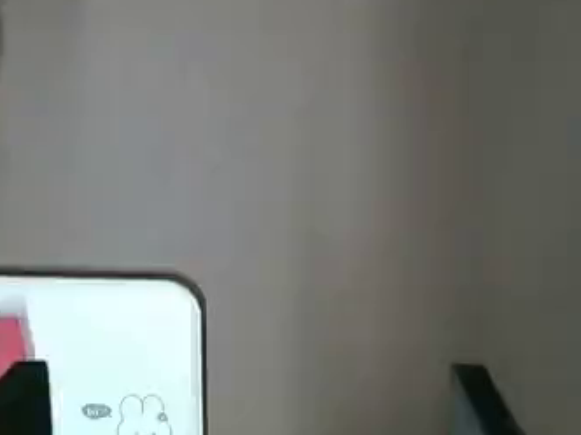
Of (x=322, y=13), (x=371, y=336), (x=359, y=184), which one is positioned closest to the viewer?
(x=322, y=13)

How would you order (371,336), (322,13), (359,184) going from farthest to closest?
(371,336)
(359,184)
(322,13)

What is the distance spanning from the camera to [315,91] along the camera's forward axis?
57.4cm

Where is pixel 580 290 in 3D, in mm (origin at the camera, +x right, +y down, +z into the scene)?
(263, 66, 624)

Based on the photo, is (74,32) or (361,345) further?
(361,345)

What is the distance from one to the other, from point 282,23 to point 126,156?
178mm

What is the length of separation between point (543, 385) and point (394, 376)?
14.0 cm

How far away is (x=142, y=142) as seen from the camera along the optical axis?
1.930 ft

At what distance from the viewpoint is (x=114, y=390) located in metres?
0.658

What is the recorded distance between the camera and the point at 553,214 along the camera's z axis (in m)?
0.603

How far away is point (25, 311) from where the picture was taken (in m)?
0.634

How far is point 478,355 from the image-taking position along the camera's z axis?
2.111 feet

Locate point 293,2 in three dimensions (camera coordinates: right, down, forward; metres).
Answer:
(0.002, -0.180, 0.553)

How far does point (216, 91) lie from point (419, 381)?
0.329m

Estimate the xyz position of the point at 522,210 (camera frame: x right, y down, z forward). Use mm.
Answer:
(205, -7, 603)

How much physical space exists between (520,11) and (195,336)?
1.332 ft

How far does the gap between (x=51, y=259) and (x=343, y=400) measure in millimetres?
302

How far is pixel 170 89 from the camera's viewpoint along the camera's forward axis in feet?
1.887

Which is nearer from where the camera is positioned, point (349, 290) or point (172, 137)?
point (172, 137)

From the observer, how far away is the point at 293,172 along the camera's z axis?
0.595 meters

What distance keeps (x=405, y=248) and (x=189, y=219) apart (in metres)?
0.194

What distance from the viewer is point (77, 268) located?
623 millimetres

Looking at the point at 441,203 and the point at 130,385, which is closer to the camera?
the point at 441,203
